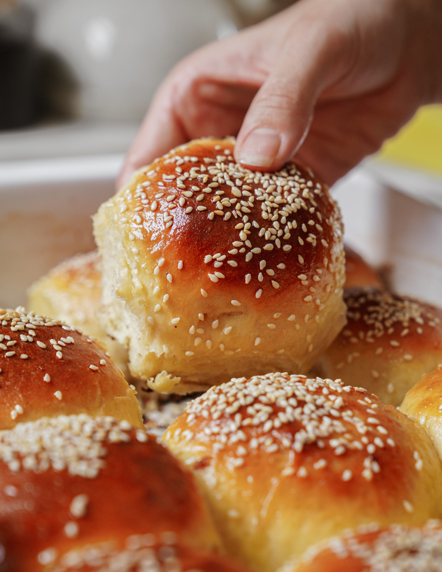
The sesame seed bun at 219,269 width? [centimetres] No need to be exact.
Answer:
roughly 8 centimetres
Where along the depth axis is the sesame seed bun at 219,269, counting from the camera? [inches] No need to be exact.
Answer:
roughly 11 inches
